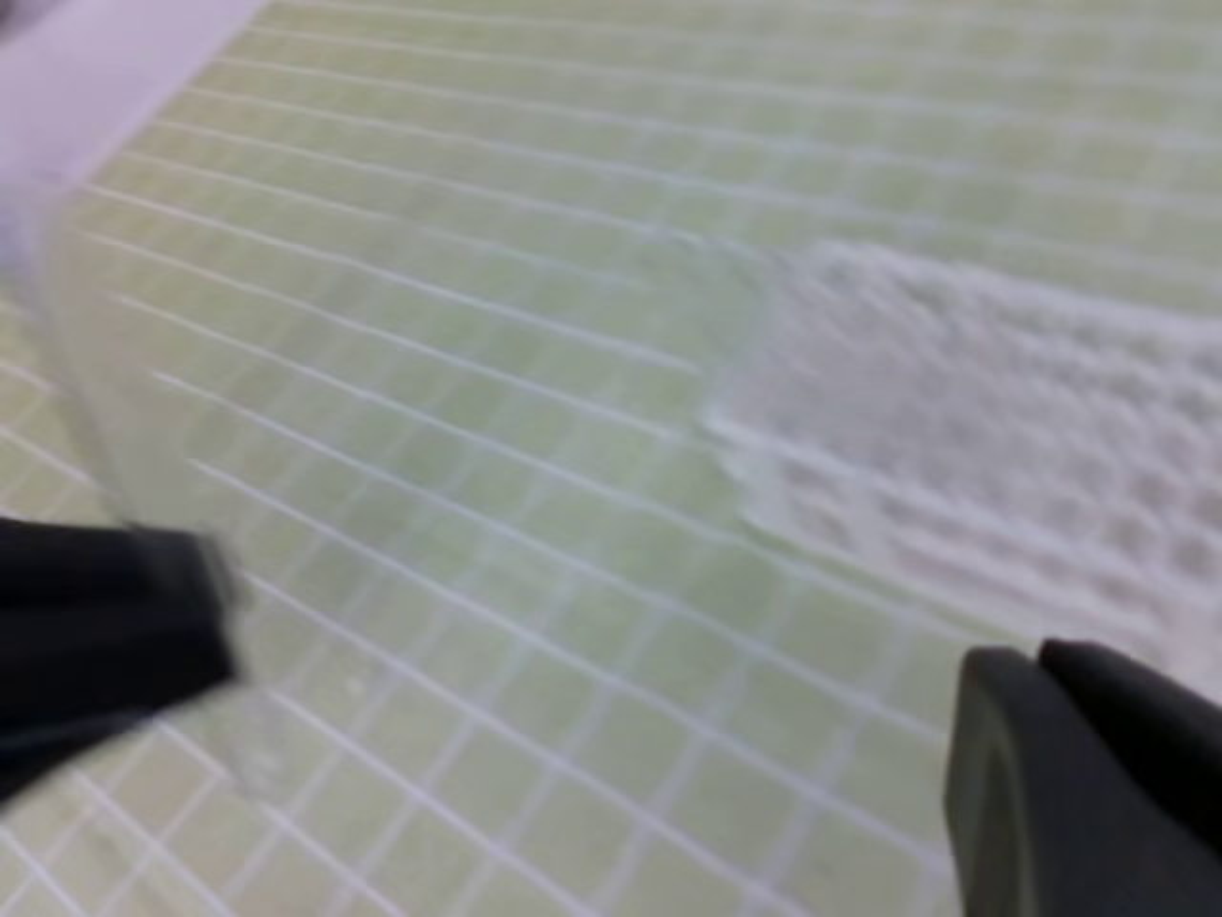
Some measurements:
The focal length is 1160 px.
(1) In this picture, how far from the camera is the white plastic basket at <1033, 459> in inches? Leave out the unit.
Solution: 17.0
